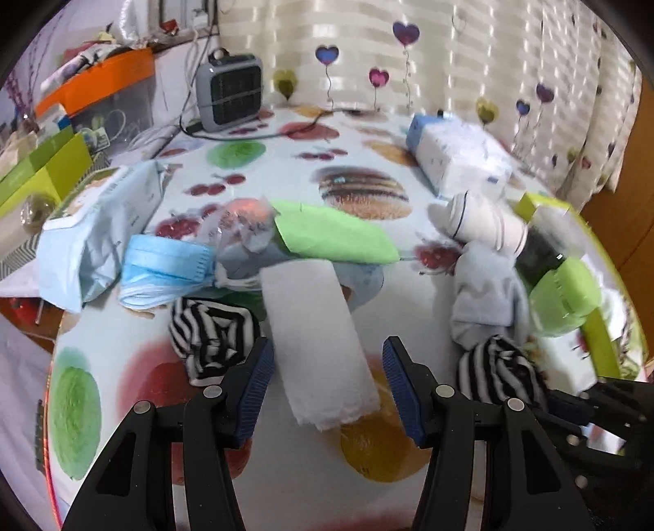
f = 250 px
Between the blue face mask at <164, 266> and the green cloth at <335, 233>, which is further from where the shot was taken?

The green cloth.

What is the distance between the grey heater at <229, 94> and the tissue pack at <458, 155>, measured point to point? Round it.

13 inches.

Estimate the real-world distance between the blue face mask at <164, 266> and the spot at <272, 161>. Round it.

8 inches.

Depth to the black-and-white striped sock at <213, 339>, please. Round it.

5 inches.

The spot at <208, 184> or the folded white paper tissue at <319, 347>, farther from camera?

The spot at <208, 184>.

What is the distance between the camera and the spot at <272, 161>? Round it.

11 inches.

How distant is the folded white paper tissue at <319, 347> from the green cloth at <335, 233>? Round it.

3 inches.

